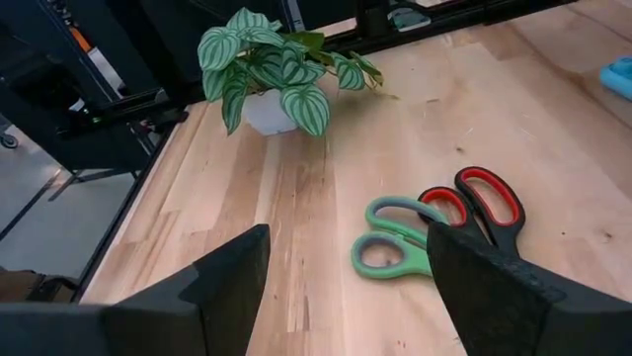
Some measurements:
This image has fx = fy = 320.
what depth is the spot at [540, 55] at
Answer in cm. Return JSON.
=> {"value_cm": 39.1}
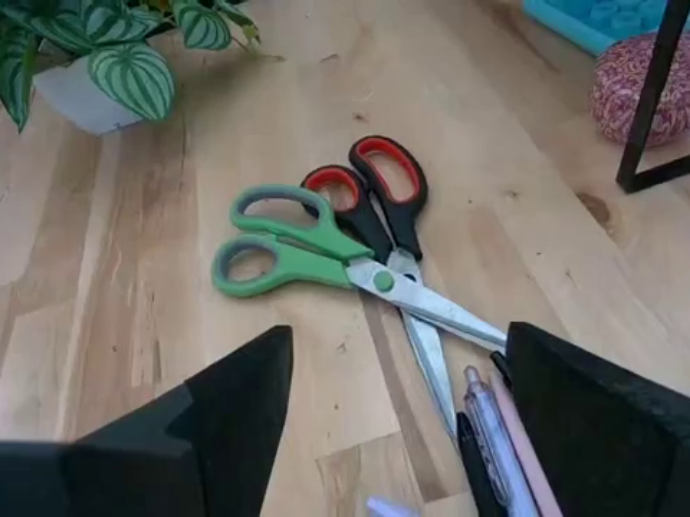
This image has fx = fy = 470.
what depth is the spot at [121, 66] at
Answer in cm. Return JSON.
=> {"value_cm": 32.4}
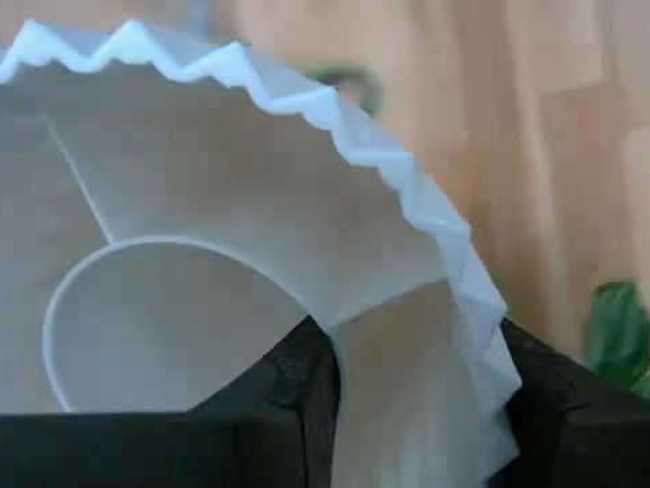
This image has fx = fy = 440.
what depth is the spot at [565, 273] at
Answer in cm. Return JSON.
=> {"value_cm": 28.5}
